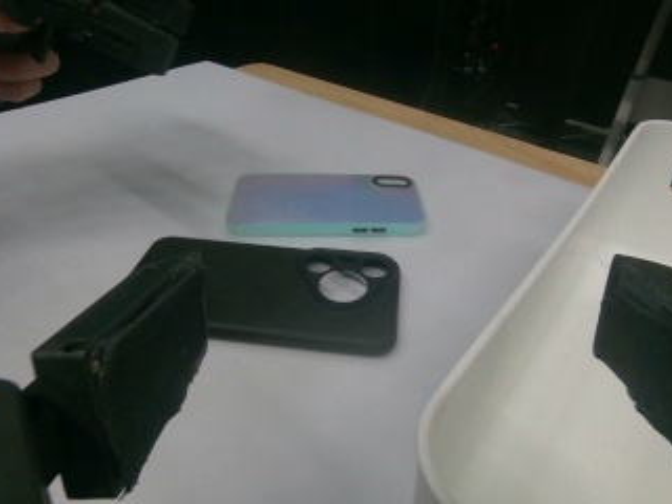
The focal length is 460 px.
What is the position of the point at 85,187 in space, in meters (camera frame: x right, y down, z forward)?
(-0.205, -0.053, 0.381)

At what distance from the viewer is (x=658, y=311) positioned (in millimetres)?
73

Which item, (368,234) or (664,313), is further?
(368,234)

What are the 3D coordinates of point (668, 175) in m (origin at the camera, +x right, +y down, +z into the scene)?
(0.204, -0.047, 0.270)

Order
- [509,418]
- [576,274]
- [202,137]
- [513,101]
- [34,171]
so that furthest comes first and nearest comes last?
[513,101] > [202,137] > [34,171] > [576,274] > [509,418]

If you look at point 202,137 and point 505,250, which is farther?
point 202,137

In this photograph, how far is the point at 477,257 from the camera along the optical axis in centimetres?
31.0

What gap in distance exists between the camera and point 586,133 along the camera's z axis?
6.364 feet

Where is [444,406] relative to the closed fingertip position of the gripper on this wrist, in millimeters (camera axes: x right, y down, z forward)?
(14, 33, 2)

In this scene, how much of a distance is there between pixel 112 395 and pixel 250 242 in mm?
264

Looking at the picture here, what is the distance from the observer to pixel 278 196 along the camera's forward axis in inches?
14.28

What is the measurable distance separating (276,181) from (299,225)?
2.75 inches

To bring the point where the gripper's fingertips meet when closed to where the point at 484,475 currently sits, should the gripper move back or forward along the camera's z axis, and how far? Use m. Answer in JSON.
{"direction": "forward", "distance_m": 0.079}

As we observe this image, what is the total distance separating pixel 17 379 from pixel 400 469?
7.62 inches

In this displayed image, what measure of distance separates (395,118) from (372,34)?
1.112 meters

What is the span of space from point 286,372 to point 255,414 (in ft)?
0.089

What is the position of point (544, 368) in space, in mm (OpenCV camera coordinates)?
(109, 61, 234)

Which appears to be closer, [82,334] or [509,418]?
[82,334]

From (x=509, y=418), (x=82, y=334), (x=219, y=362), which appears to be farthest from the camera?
(x=219, y=362)

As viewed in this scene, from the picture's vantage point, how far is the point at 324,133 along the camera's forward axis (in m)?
0.470

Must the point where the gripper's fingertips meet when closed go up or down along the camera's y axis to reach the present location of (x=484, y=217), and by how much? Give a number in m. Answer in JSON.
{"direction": "up", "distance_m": 0.033}

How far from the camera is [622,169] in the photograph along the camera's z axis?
0.798ft

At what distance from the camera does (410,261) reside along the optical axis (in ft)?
1.008

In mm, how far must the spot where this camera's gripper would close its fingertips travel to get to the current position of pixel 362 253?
183

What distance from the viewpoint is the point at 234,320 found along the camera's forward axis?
0.824 ft

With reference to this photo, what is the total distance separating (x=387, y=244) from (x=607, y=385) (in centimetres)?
15.8

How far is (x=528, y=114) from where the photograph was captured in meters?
1.893
